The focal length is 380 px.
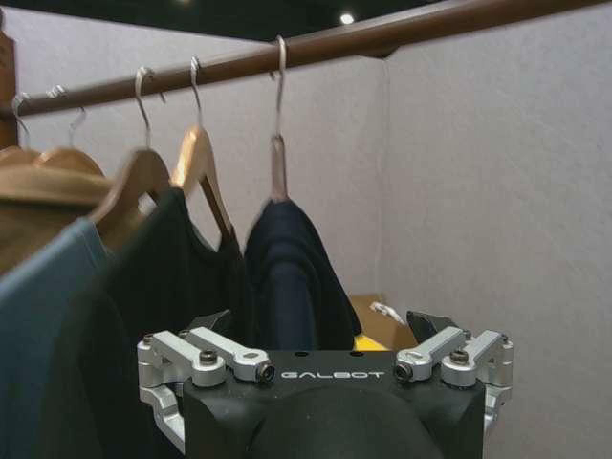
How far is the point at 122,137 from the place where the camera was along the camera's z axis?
1.33 meters

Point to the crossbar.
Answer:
(382, 37)

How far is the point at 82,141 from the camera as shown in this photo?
4.329 feet

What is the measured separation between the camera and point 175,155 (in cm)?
134.1

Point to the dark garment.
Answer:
(287, 273)

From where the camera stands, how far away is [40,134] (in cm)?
126.2

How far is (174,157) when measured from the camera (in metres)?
1.34

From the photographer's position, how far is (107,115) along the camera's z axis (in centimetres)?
131.4

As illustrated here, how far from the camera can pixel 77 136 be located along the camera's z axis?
1319mm
